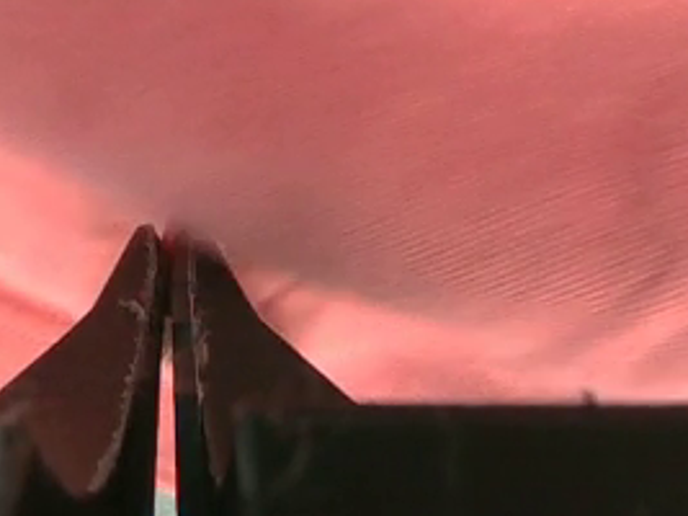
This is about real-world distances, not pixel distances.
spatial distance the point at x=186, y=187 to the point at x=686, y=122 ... 2 inches
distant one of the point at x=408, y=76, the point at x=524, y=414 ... the point at x=408, y=76
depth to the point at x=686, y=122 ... 4 inches
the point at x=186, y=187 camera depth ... 5 inches
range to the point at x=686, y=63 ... 4 inches
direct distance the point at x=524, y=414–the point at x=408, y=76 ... 3 inches
